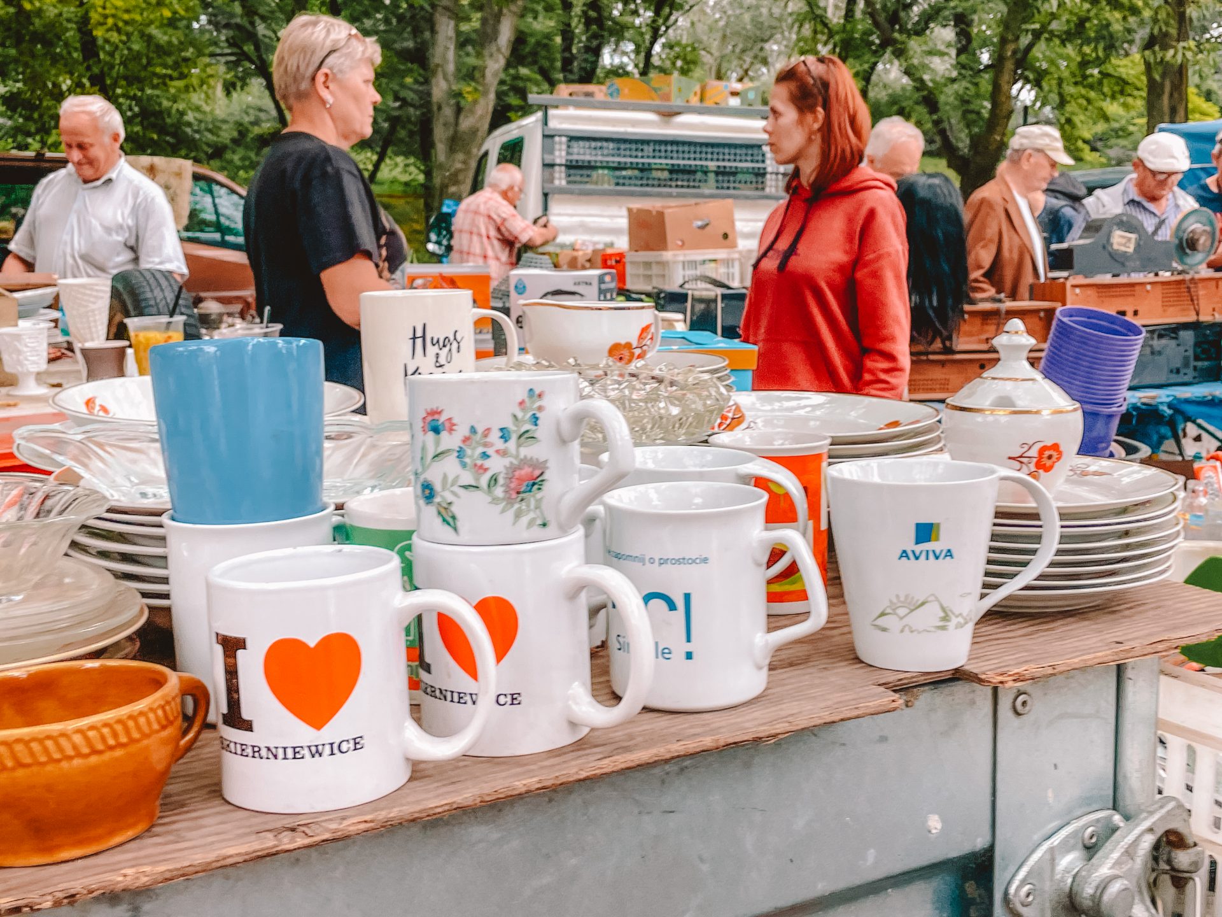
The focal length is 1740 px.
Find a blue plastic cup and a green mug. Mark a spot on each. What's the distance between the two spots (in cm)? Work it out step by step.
Blue plastic cup: pixel (240, 428), depth ≈ 81.2 cm
Green mug: pixel (394, 537), depth ≈ 85.6 cm
Difference in the image plane ≈ 8.5 cm
Depth difference = 85.6 - 81.2 = 4.4 cm
Straight-line distance = √(difference in the image plane² + depth difference²) = √(8.5² + 4.4²) = 9.6 cm
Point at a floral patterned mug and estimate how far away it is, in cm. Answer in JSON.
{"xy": [507, 456], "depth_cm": 79.6}
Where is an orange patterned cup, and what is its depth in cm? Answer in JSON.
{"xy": [782, 507], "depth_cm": 93.3}
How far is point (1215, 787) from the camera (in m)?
1.215
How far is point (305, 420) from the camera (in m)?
0.840
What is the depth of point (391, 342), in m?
1.058
